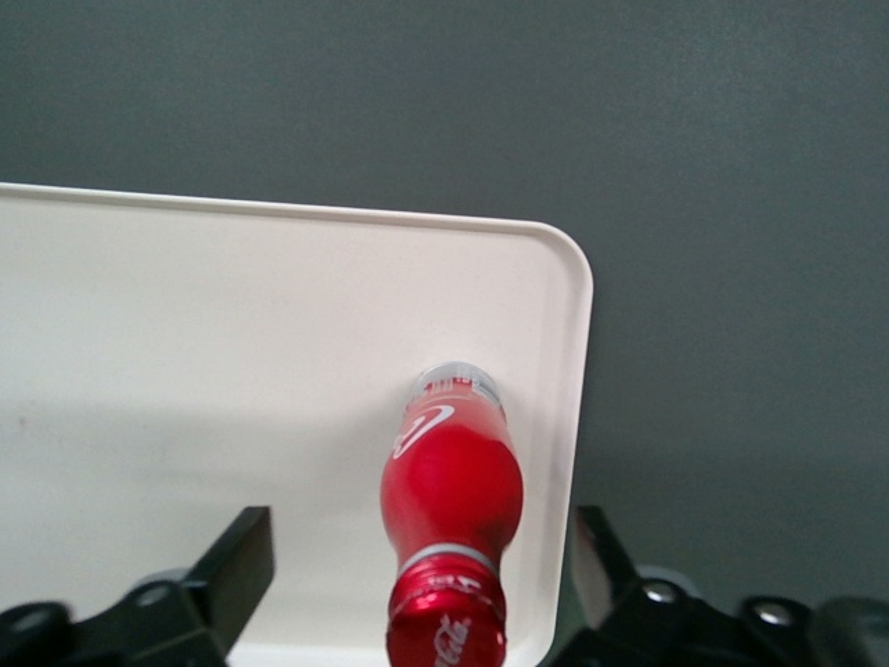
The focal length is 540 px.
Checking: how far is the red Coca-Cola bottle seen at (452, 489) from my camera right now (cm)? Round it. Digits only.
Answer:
16
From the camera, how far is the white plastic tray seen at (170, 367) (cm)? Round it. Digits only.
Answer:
29
